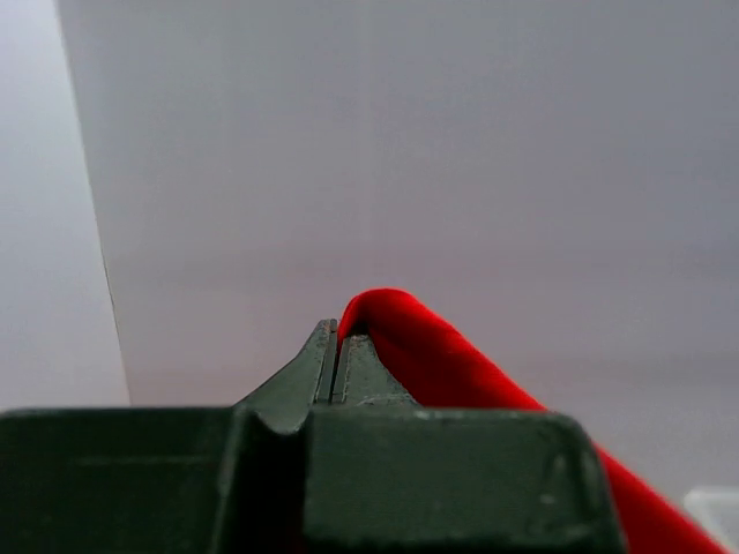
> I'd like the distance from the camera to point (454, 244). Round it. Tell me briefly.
I'd say 26 in.
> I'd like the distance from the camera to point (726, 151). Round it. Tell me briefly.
I'd say 24 in.
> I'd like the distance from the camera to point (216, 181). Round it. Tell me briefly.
I'd say 25 in.
